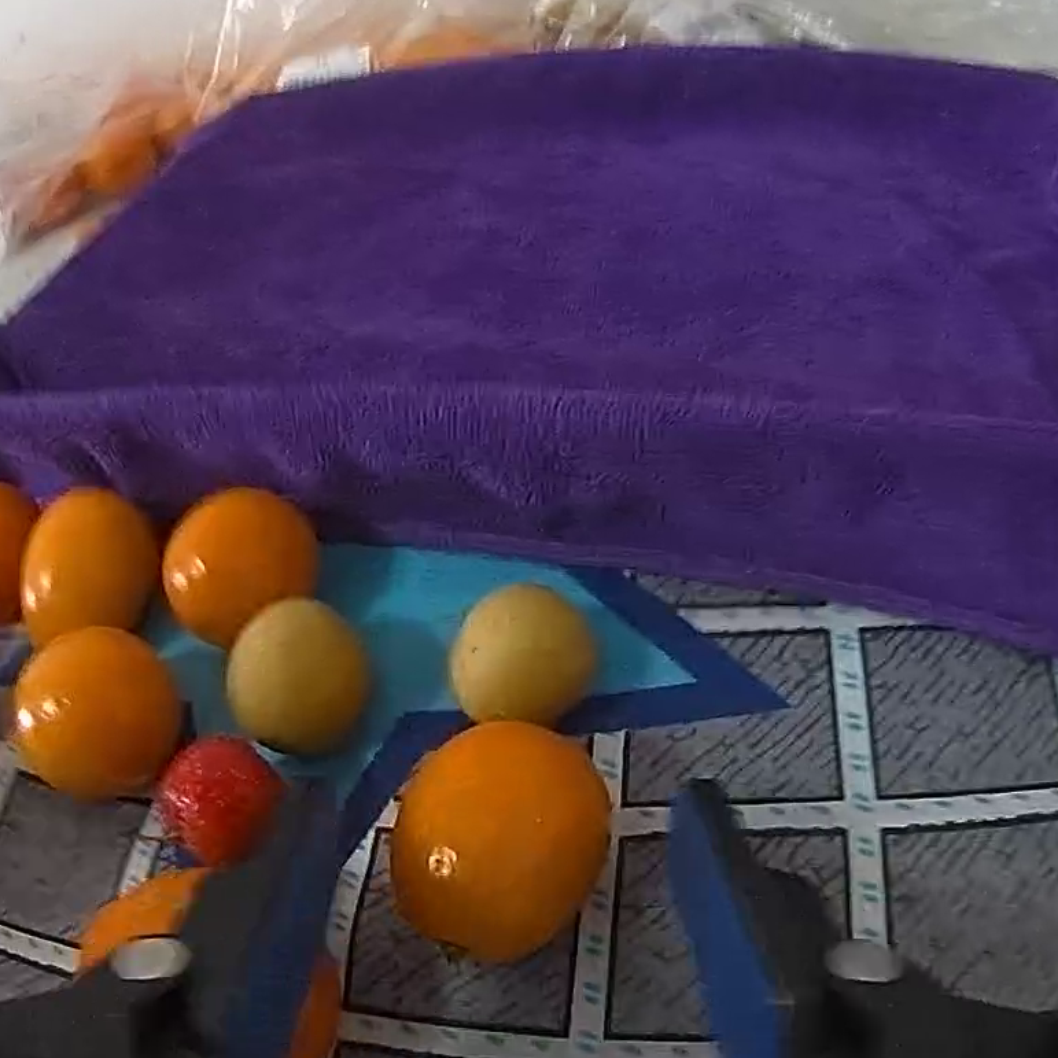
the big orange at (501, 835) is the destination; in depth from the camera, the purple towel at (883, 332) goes closer
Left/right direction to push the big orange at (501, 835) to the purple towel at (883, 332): right.
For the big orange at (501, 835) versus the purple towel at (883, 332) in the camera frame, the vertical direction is down.
